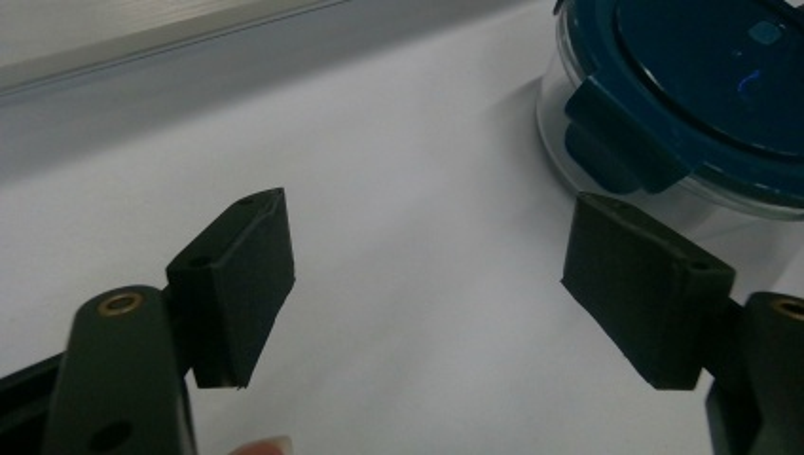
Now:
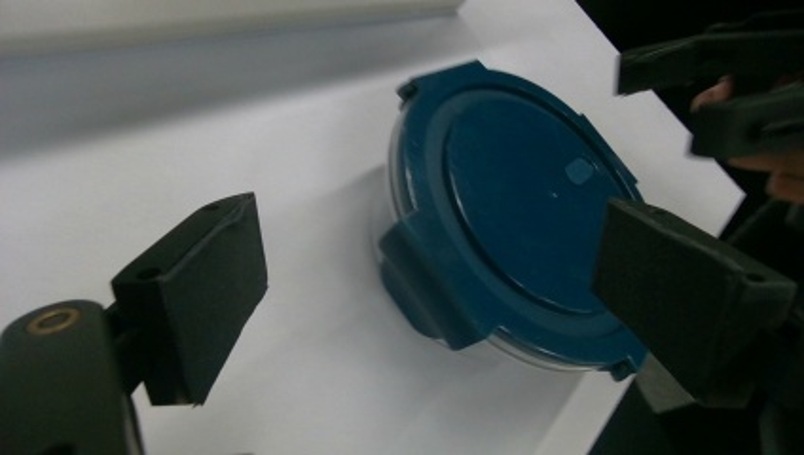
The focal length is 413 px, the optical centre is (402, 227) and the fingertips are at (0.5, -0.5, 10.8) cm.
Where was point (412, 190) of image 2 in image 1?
[591, 52]
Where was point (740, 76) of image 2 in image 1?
out of view
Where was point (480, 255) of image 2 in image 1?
[667, 111]
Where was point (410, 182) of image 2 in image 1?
[588, 47]
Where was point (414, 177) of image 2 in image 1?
[590, 42]
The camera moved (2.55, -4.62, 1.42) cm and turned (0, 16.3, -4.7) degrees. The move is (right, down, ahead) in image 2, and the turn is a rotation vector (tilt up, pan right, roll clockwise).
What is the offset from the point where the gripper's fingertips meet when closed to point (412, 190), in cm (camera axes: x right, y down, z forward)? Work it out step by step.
Match in image 1: (591, 52)
Lens distortion: small
With the camera's turn undone = (591, 52) rotated by (0, -16.3, 4.7) degrees = (474, 77)
Parallax in y = 77 - 190 = -113 px
Pixels from centre = 77 - 227 = -150 px
Depth = (focal length * move down - pixels from centre * move ahead) / parallax = (413 * (-4.62) - (-150) * 1.42) / (-113) = (-1908.06 - (-213)) / (-113) = -1695.06 / (-113) = 15.0 cm
Right of the camera = (x - centre x) * depth / focal length = (412 - 402) * 15.0 / 413 = 0.4 cm
Down from the camera = (y - centre y) * depth / focal length = (190 - 227) * 15.0 / 413 = -1.3 cm
From the fingertips = (right, down, depth) - fingertips = (0.4, -1.3, 15.0) - (0.5, -0.5, 10.8) = (-0.1, -0.8, 4.2) cm
Would closing now pinch that exact spot? no
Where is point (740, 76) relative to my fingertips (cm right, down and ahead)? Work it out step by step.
Match in image 1: out of view, so can't triangulate
Estimated depth ≈ 21.7 cm
Right of the camera ≈ 18.0 cm
Down from the camera ≈ -8.0 cm
From the fingertips = (right, down, depth) - fingertips = (18.0, -8.0, 21.7) - (0.5, -0.5, 10.8) = (17.5, -7.5, 10.9) cm
Would closing now pinch that exact spot? no
